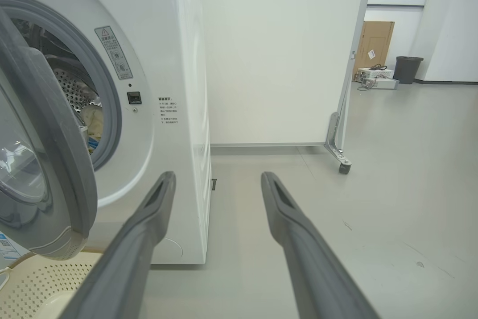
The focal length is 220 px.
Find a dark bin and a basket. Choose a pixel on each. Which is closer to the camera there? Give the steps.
Dark bin: pixel (406, 63), depth ≈ 230.5 cm
Basket: pixel (34, 293), depth ≈ 48.9 cm
Comparison: 48.9 < 230.5
Closer: basket
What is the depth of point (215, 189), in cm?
88.8
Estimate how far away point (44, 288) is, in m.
0.505
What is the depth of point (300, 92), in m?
0.896
